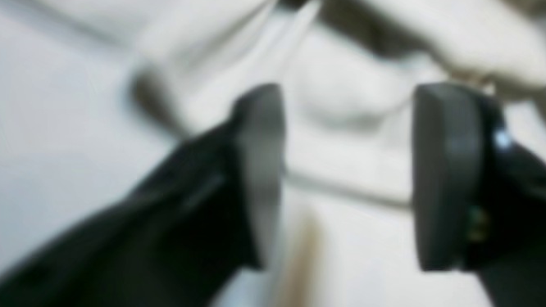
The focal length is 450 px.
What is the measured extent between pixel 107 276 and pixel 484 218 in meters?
0.068

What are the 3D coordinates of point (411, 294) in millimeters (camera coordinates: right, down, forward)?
(64, 65, 199)

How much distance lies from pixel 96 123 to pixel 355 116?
0.295ft

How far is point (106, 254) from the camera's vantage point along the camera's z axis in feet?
0.218

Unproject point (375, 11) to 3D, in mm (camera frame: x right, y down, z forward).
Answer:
(41, -57, 172)

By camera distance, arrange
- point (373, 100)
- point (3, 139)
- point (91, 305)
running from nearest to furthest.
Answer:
point (91, 305)
point (3, 139)
point (373, 100)

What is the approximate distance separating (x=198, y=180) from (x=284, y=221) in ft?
0.288

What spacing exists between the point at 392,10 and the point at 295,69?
0.163 ft

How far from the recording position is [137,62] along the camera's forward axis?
14.5 cm

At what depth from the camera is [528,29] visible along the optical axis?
8.18 inches

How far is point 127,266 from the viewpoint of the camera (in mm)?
69

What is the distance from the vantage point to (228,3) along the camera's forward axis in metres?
0.152

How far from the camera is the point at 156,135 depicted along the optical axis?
14.9 cm

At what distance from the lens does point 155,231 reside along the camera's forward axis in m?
0.075

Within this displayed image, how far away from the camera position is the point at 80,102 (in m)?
0.141

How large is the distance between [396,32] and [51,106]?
125 mm

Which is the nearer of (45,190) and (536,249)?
(536,249)

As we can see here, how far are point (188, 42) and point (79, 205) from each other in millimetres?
59

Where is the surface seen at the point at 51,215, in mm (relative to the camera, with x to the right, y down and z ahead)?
(-62, 18, 142)

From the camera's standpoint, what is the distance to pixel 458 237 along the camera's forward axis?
0.290 feet

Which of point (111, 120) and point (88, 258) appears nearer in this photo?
point (88, 258)

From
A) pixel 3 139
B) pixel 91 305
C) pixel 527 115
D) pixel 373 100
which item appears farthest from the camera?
pixel 527 115

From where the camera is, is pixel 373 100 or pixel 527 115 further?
pixel 527 115
